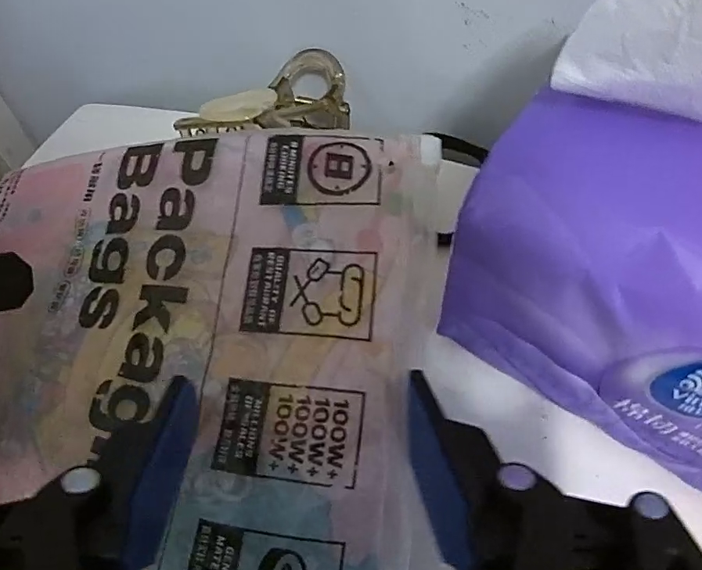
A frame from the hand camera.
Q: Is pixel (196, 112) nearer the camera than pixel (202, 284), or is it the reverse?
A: pixel (202, 284)
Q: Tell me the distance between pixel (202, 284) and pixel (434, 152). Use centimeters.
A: approximately 8.1 centimetres
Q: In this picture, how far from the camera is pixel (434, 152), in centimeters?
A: approximately 14.6 centimetres
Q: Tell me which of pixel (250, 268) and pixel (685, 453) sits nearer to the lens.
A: pixel (685, 453)
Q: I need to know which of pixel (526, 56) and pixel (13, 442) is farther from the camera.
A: pixel (526, 56)
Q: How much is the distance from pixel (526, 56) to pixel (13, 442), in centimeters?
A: approximately 20.9 centimetres
